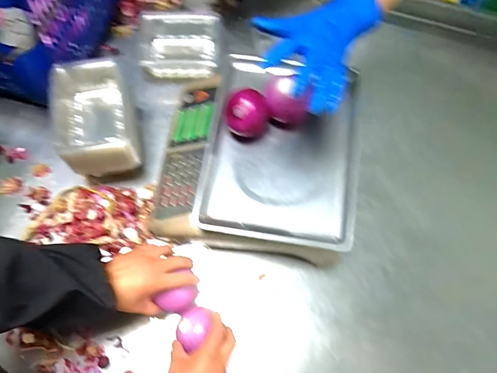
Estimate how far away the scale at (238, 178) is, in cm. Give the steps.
Edge pixels: (251, 54), (251, 251)
Physical size ~ 35.5 cm
Apparent size = 251 - 54 = 197 px
Focal length ~ 330 px
Distance from the camera = focal length * physical size / apparent size = 330 * 35.5 / 197 = 59.5 cm
